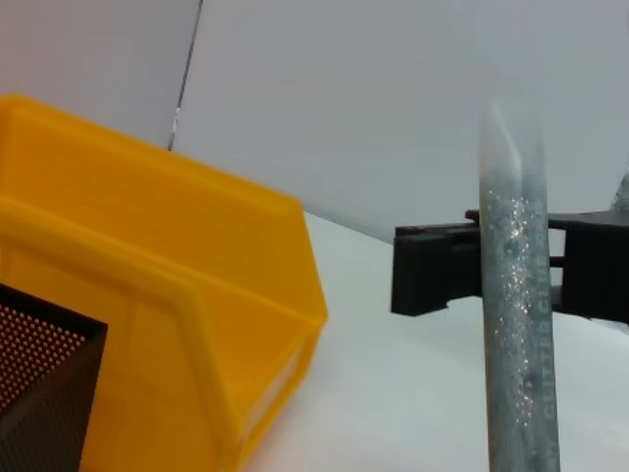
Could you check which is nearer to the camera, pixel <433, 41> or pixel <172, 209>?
pixel <172, 209>
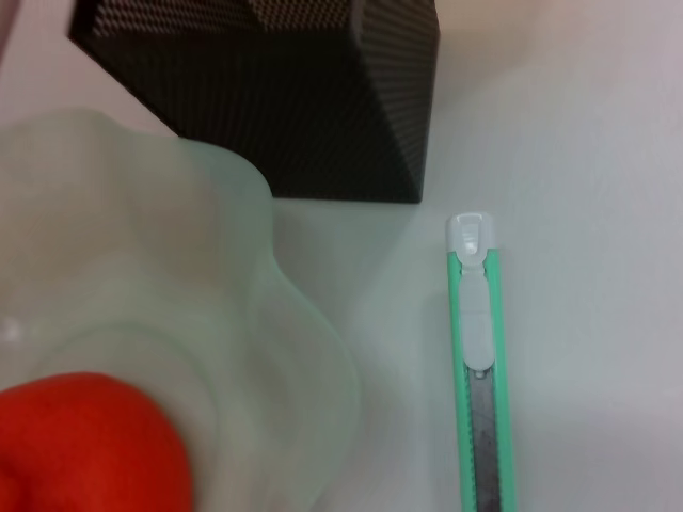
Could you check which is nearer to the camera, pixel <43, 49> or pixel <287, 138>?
pixel <287, 138>
